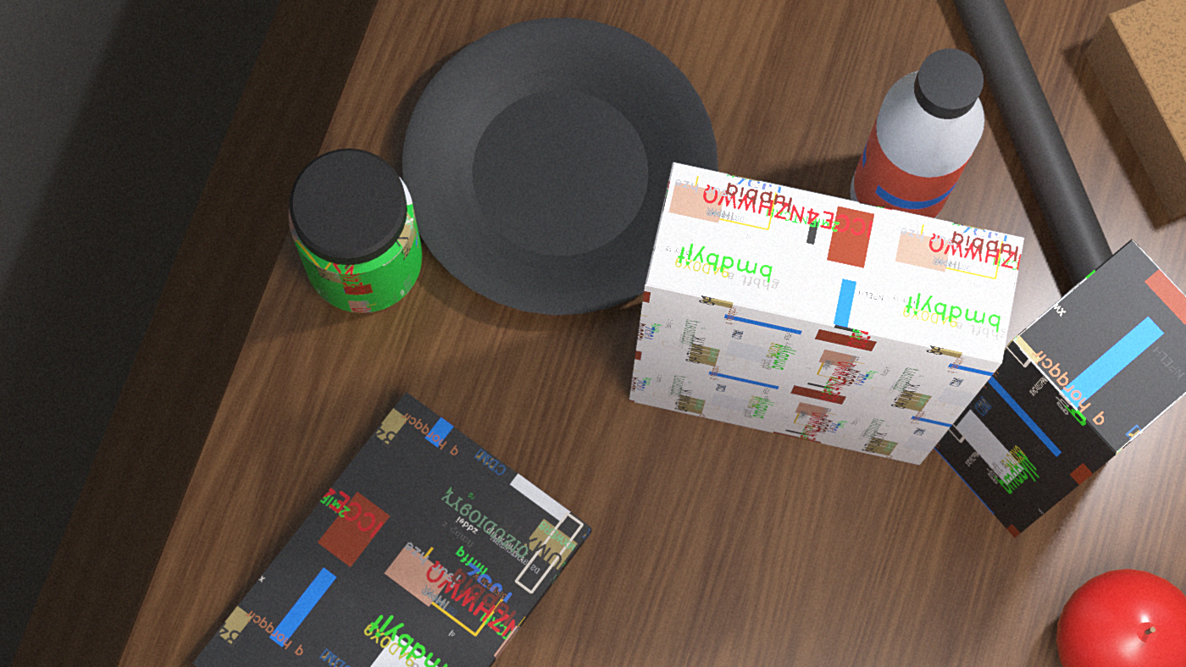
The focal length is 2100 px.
The additional distance from the camera to the spot at (457, 482), beyond the box at (1073, 389), is 7.0 inches.
The bottle at (922, 136) and the plate at (551, 162) sit about 8.6 inches from each other.
The plate at (551, 162) appears at a camera distance of 44.0 inches.
In camera coordinates, the spot at (530, 501) has a depth of 41.6 inches.
The camera's distance to the bottle at (922, 136) comes out to 39.0 inches.
The depth of the spot at (804, 445) is 42.6 inches.
